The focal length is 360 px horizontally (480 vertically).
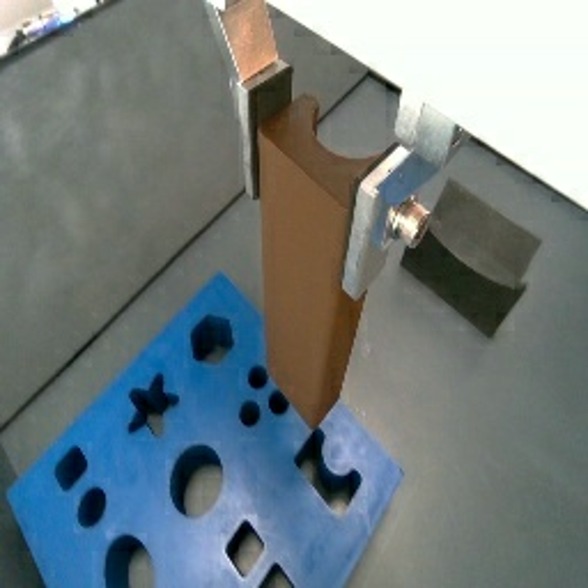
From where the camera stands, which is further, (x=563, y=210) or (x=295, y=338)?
(x=563, y=210)

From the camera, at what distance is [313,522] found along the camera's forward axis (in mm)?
278

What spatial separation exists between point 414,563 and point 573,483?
16.7 centimetres

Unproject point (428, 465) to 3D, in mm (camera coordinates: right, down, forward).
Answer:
(136, 121, 344)

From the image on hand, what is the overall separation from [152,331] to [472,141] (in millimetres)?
499

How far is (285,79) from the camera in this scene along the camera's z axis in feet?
0.456

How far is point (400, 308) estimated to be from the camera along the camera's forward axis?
418 mm

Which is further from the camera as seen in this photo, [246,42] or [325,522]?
[325,522]

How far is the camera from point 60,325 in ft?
1.245

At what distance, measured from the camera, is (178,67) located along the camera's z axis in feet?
1.421

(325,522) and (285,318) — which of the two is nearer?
(285,318)

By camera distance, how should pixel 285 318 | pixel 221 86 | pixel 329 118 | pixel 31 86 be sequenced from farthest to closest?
pixel 329 118 → pixel 221 86 → pixel 31 86 → pixel 285 318

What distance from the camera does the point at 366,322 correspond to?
409 millimetres

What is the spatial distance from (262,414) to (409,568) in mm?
161

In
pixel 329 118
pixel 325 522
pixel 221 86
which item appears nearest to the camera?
pixel 325 522

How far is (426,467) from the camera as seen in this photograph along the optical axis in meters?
0.343

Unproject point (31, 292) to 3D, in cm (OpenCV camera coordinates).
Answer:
(-26.1, -0.3, 36.4)

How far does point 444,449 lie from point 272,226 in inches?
11.11

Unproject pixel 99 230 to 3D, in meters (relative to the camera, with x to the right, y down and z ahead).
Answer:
(-0.208, -0.055, 0.397)

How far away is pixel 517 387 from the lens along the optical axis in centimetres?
37.6

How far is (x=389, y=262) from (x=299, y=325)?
29.1cm

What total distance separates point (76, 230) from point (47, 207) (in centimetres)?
3.1

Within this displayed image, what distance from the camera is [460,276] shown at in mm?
387
